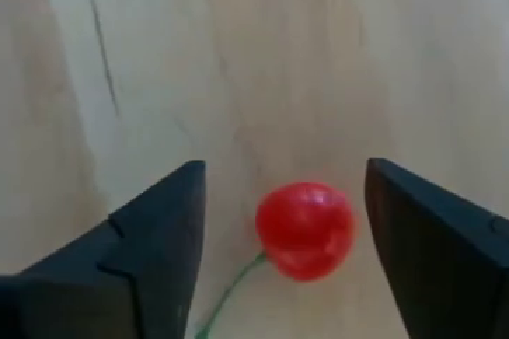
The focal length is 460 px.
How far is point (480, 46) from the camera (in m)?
0.142
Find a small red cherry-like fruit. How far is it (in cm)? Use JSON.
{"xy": [303, 219], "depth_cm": 11.8}
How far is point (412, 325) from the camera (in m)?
0.085
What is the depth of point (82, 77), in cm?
13.4
